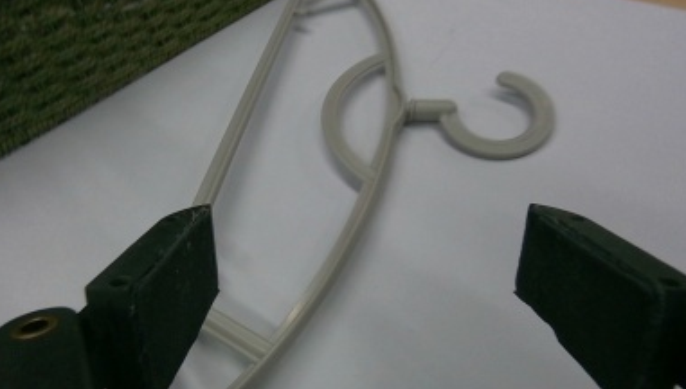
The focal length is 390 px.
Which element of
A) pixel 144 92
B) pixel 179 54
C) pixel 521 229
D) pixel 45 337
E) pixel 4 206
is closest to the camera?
pixel 45 337

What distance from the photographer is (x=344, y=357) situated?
0.533 feet

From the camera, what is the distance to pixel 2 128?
0.862 ft

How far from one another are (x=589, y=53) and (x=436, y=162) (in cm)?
14.2

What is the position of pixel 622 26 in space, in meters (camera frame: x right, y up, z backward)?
(0.194, 0.117, -0.279)

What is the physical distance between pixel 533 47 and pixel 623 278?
0.250m

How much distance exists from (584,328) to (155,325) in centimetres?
8.3

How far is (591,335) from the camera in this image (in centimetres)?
7.8

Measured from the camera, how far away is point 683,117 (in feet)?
0.726

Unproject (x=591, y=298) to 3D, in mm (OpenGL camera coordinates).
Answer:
(49, -21, -78)

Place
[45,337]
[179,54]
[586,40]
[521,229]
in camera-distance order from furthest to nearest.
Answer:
1. [179,54]
2. [586,40]
3. [521,229]
4. [45,337]

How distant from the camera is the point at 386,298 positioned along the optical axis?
17.7cm

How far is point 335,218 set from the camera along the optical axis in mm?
207

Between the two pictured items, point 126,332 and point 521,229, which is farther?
point 521,229

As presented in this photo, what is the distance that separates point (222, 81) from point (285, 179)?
4.70 inches

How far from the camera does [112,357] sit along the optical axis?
0.209 feet

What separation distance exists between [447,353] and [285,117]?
175mm

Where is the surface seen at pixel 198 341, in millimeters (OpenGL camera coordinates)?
(-65, -66, -173)

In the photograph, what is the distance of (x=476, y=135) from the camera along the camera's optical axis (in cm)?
22.7

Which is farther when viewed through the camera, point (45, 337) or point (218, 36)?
point (218, 36)

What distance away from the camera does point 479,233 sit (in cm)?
19.1

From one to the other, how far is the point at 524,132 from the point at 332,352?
0.160 m

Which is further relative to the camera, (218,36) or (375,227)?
(218,36)
